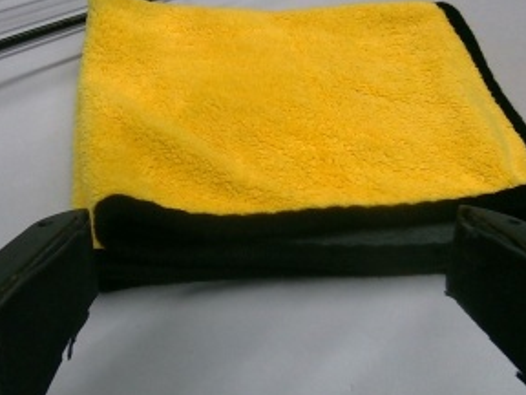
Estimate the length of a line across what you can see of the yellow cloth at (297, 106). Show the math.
Real size ≈ 20.6 cm
Opposite edges: (78, 98), (505, 115)
Size in the image = √((505 - 78)² + (115 - 98)²) = 427 px
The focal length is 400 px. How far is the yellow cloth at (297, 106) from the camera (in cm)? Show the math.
Distance = focal length × real size / size in the image = 400 × 20.6 / 427 = 19.3 cm
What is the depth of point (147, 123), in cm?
16.3
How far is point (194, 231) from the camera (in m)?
0.139
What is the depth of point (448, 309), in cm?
14.3
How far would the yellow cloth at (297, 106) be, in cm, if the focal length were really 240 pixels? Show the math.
Distance = focal length × real size / size in the image = 240 × 20.6 / 427 = 11.6 cm
